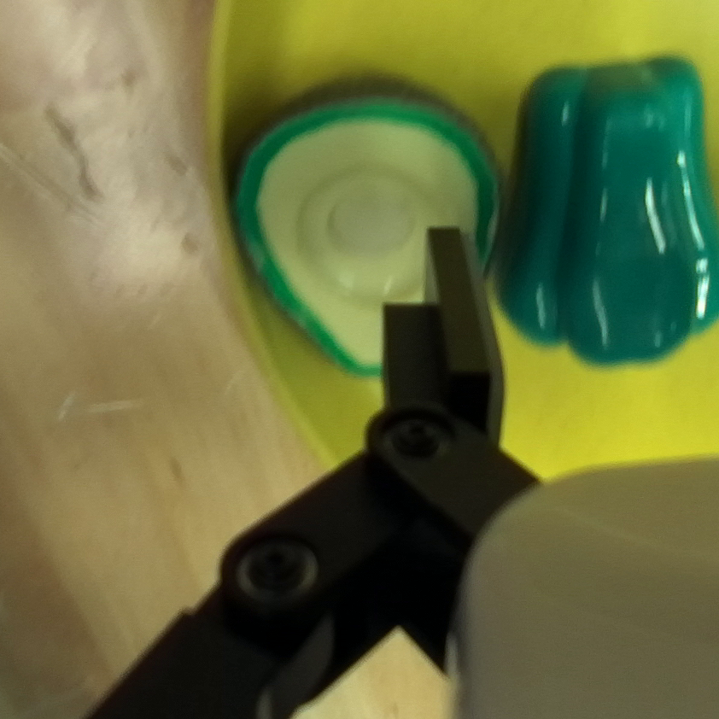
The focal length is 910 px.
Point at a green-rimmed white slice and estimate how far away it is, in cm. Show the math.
Location: (313, 198)
Edge pixels: (276, 302), (450, 113)
Apparent span = sqrt((450 - 276)**2 + (302 - 113)**2) = 257 px
Actual span ~ 4.9 cm
Depth = focal length * actual span / apparent span = 910 * 4.9 / 257 = 17.4 cm
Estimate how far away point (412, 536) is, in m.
0.098
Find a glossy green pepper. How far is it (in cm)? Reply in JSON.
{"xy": [623, 207], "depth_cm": 16.3}
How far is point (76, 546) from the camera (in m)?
0.240
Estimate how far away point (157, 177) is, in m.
0.191
